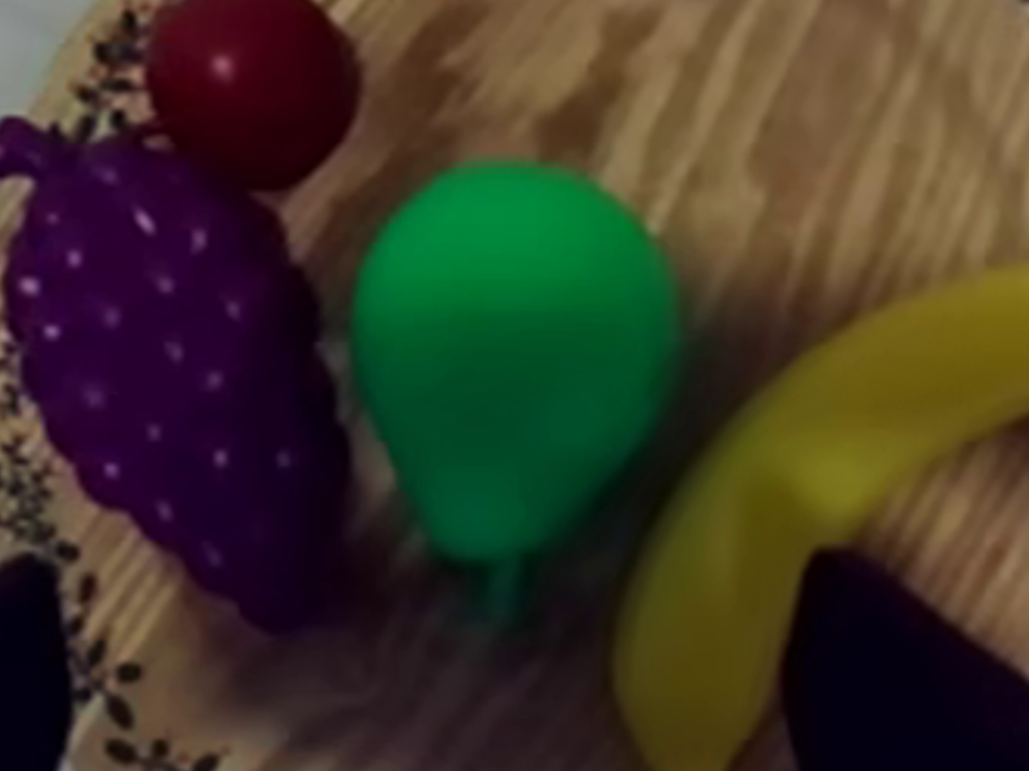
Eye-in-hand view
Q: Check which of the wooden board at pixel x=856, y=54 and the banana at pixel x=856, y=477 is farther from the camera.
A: I'd go with the wooden board.
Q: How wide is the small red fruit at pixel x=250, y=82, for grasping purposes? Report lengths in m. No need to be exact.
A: 0.05 m, roughly.
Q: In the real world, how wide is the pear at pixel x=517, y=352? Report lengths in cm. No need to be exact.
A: I'd estimate 7 cm.
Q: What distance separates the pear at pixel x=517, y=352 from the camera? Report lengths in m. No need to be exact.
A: 0.23 m.
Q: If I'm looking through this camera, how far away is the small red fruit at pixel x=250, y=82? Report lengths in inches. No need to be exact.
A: Roughly 11 in.
